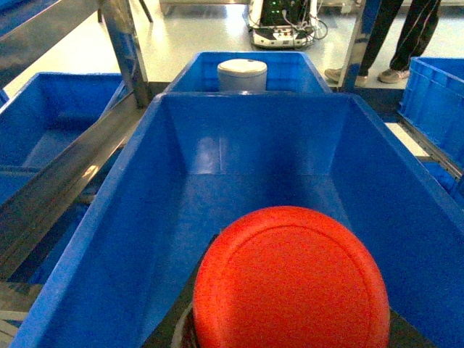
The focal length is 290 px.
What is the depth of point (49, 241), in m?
0.512
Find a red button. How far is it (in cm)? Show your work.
Pixel: (290, 280)
Opposite edges: (196, 276), (381, 276)
Apparent span = 381 − 196 = 185 px
Physical span ≈ 4.1 cm
Distance = focal length × physical span ÷ apparent span = 290 × 4.1 ÷ 185 = 6.4 cm
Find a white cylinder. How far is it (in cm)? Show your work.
Pixel: (242, 75)
Opposite edges: (217, 74), (266, 75)
Apparent span = √((266 − 217)² + (75 − 74)²) = 49 px
Physical span ≈ 14.1 cm
Distance = focal length × physical span ÷ apparent span = 290 × 14.1 ÷ 49 = 83.4 cm
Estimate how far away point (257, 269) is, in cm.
6.3
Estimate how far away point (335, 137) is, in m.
0.555
